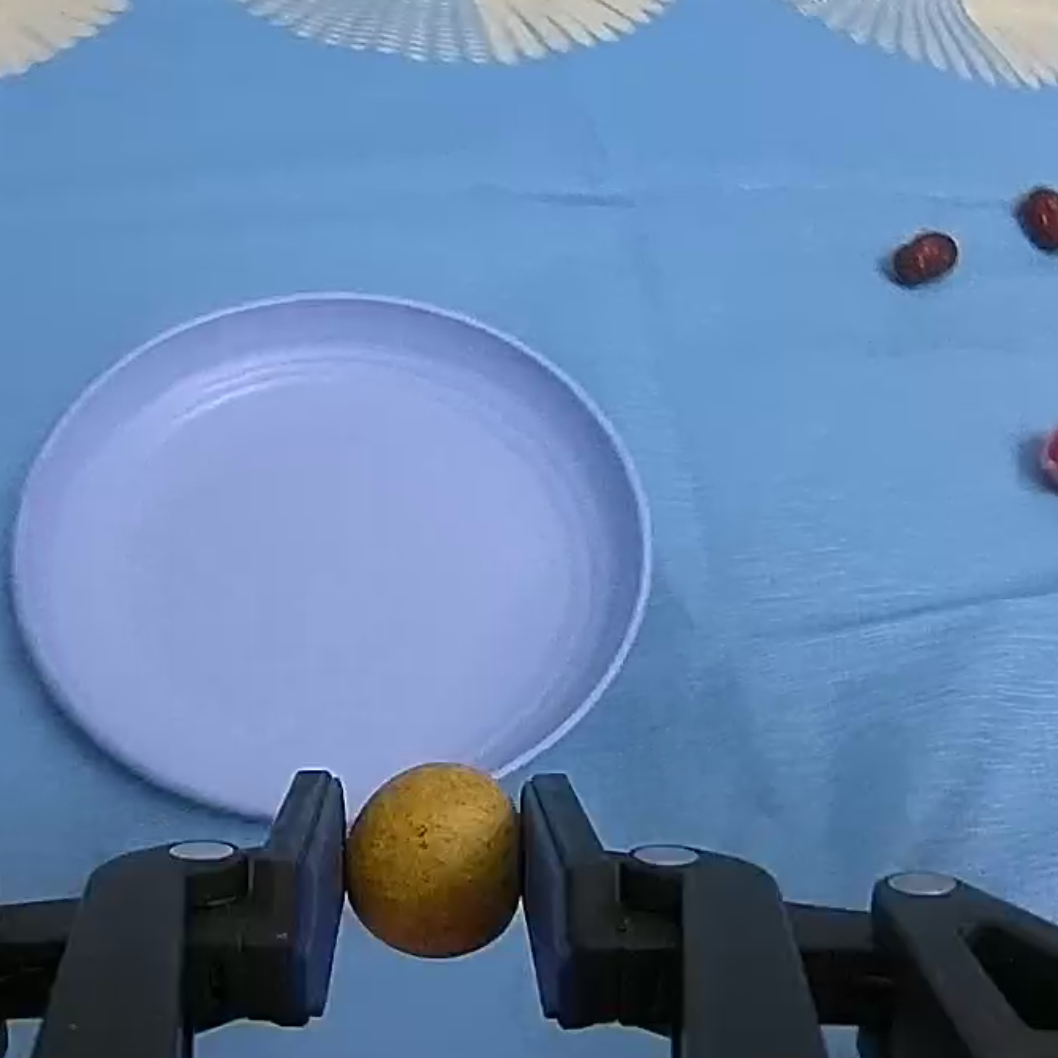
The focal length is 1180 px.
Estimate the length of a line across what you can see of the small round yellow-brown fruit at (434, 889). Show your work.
True size ~ 2.3 cm
Endpoints: (434, 764), (434, 959)
Apparent size = 959 - 764 = 195 px
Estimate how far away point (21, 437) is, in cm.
40.7
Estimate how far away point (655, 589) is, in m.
0.383
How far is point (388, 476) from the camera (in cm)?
39.7
